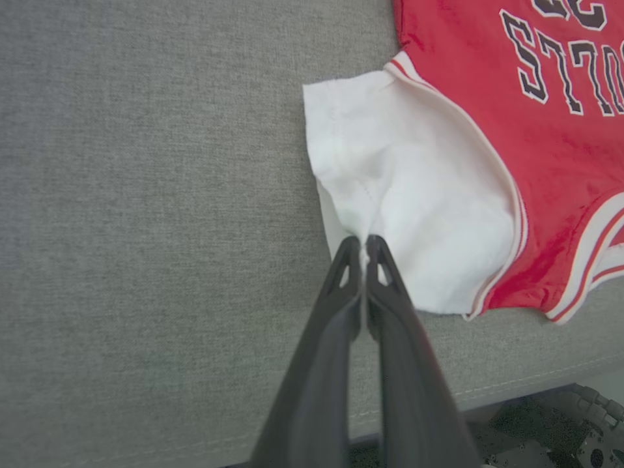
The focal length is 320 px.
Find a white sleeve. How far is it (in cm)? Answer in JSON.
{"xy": [406, 176], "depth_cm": 15.0}
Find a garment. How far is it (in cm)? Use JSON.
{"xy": [620, 154], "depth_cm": 22.3}
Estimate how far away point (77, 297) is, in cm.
12.3
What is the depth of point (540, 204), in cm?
18.6
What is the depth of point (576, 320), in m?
0.202
